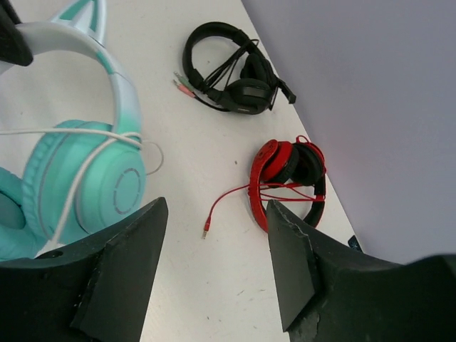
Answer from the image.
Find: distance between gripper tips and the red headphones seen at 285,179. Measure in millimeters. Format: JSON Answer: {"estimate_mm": 349}
